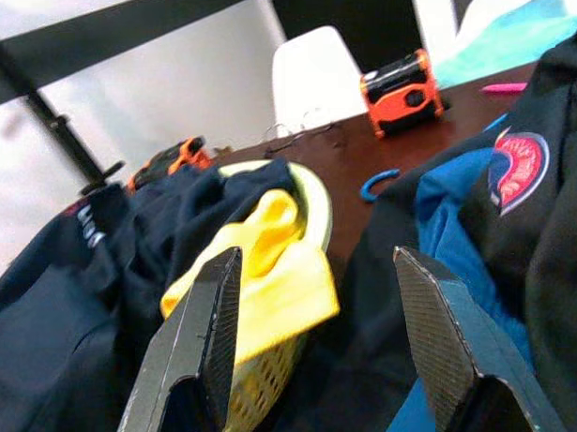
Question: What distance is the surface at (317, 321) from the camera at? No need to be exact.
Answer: 16 cm

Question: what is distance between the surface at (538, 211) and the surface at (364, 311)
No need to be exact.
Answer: 10 cm

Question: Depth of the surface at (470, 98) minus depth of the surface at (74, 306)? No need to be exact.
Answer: 29 cm

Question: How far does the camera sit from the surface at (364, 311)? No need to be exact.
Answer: 21 cm

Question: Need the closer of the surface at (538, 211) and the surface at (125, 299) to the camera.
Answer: the surface at (538, 211)

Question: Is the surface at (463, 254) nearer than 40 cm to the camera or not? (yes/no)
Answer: yes

